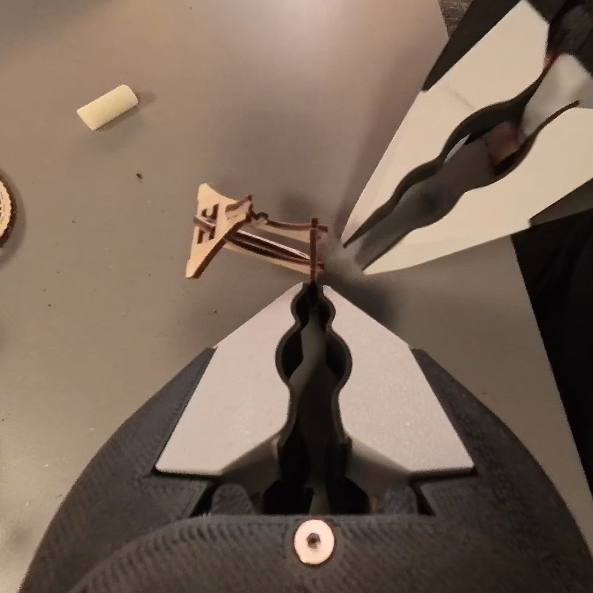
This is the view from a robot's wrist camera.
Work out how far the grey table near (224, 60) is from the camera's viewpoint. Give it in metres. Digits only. 0.199
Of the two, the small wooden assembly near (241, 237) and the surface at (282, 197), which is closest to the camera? small wooden assembly near (241, 237)
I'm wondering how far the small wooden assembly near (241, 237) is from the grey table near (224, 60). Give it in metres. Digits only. 0.133
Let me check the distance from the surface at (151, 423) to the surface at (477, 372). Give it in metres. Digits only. 0.141
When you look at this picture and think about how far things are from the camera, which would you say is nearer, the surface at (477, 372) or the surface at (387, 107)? surface at (477, 372)
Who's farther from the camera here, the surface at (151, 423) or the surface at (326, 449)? surface at (326, 449)
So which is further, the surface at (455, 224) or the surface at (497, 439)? surface at (455, 224)
